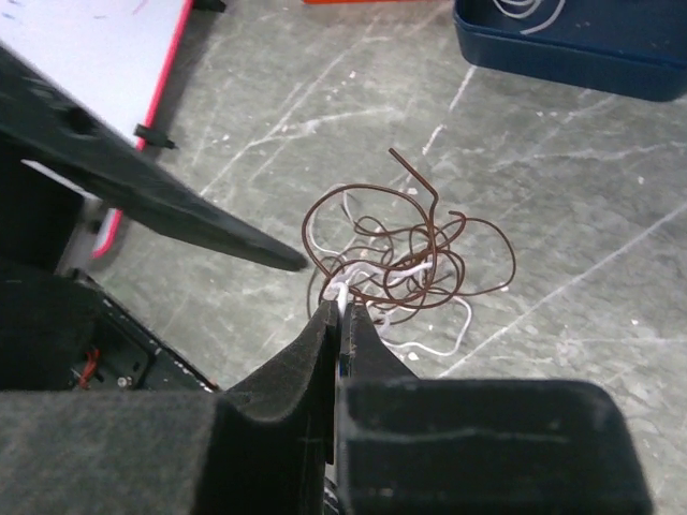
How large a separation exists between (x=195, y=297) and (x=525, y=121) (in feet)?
1.149

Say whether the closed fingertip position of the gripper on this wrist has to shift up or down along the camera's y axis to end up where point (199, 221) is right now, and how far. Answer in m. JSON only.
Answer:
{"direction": "up", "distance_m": 0.029}

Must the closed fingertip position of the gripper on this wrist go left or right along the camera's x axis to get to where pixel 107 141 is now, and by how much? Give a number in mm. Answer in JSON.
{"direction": "left", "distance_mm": 68}

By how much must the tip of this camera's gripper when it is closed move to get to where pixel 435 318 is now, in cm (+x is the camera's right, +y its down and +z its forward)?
(7.7, 3.3, 24.1)

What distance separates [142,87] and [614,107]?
1.433 ft

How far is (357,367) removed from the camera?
0.090 meters

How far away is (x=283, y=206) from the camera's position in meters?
0.450

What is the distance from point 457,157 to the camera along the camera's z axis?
0.395 m

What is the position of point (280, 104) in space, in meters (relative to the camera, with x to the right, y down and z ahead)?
(-0.062, -0.151, 0.461)

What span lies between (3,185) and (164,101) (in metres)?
0.413

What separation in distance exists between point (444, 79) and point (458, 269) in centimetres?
16.8

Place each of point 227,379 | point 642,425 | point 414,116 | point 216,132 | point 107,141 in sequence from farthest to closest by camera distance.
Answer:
point 216,132
point 227,379
point 414,116
point 642,425
point 107,141

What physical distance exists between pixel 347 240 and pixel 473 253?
113 millimetres

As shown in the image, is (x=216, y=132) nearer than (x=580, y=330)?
No

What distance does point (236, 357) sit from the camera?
454mm

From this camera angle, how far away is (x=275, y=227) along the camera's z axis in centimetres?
45.1

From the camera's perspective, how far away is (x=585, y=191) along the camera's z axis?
357mm

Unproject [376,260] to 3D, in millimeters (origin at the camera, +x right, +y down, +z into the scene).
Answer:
(29, 2, 413)

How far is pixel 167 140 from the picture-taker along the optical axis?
0.493m

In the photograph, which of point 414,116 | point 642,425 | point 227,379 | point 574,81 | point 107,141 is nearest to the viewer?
point 107,141

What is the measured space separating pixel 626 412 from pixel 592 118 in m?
0.227

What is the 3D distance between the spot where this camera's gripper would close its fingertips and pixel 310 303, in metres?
0.285

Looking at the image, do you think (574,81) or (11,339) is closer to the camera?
(11,339)

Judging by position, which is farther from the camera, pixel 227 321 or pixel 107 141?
pixel 227 321

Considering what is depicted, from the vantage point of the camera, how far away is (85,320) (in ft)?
0.580

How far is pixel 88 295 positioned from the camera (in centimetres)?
17.6

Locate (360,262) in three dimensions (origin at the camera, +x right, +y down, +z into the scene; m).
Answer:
(0.015, 0.004, 0.418)
